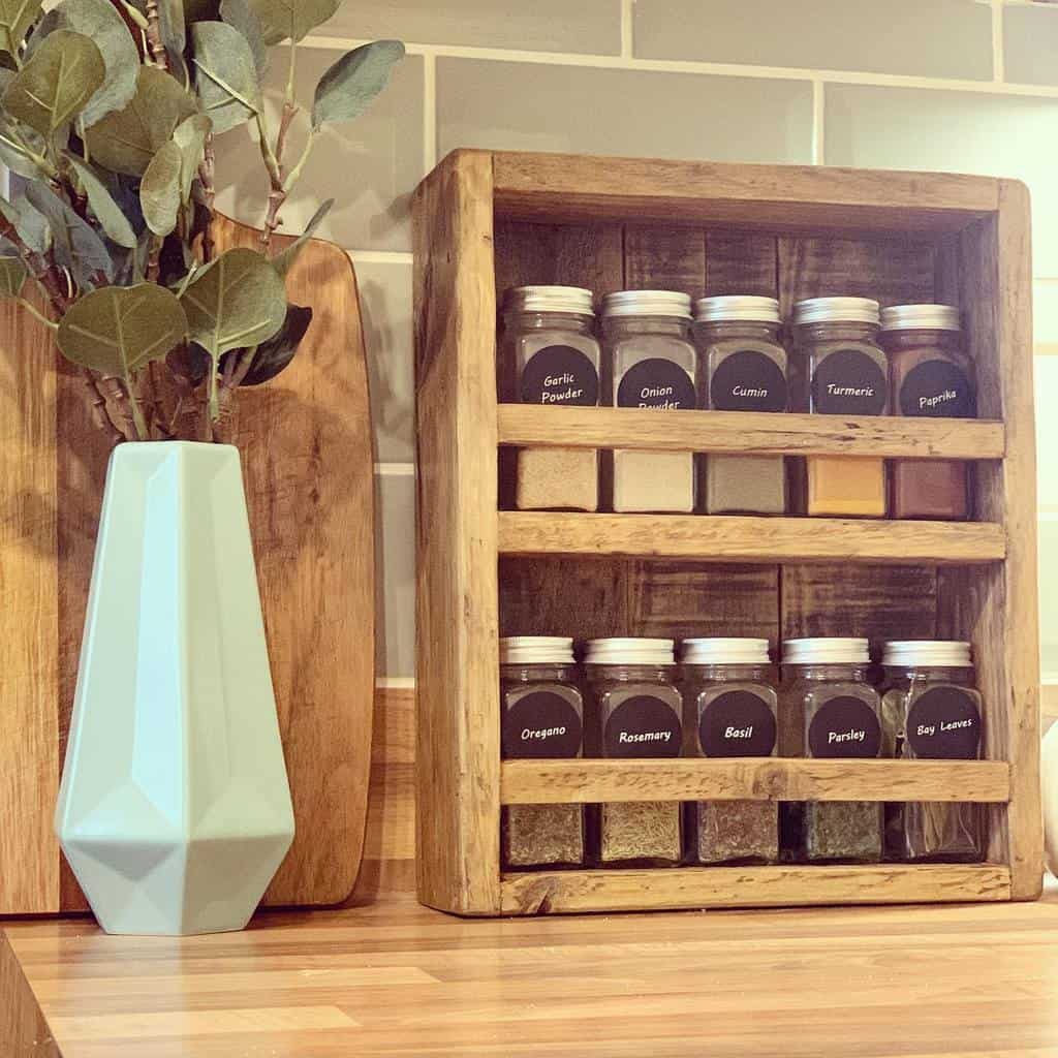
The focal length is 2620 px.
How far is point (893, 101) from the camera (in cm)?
139.0
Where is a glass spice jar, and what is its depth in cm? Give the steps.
Location: (537, 738)
Opposite edges: (537, 635), (541, 867)
Size in the image = √((541 - 537)² + (867 - 635)²) = 232 px
Physical size ≈ 10.8 cm
Distance = focal length × physical size / size in the image = 2620 × 10.8 / 232 = 122.0 cm
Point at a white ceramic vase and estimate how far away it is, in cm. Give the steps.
Location: (174, 704)
Opposite edges: (174, 441), (174, 932)
Size in the image = 932 - 441 = 491 px
Physical size ≈ 21.5 cm
Distance = focal length × physical size / size in the image = 2620 × 21.5 / 491 = 114.7 cm
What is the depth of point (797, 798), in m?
1.227
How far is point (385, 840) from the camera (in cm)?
129.1
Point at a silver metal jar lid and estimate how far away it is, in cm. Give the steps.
Location: (737, 309)
Opposite edges: (694, 309), (778, 309)
Size in the image = 778 - 694 = 84 px
Physical size ≈ 4.1 cm
Distance = focal length × physical size / size in the image = 2620 × 4.1 / 84 = 127.9 cm
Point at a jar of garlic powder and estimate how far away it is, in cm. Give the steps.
Location: (552, 380)
Opposite edges: (545, 287), (560, 509)
Size in the image = √((560 - 545)² + (509 - 287)²) = 223 px
Physical size ≈ 10.6 cm
Distance = focal length × physical size / size in the image = 2620 × 10.6 / 223 = 124.5 cm
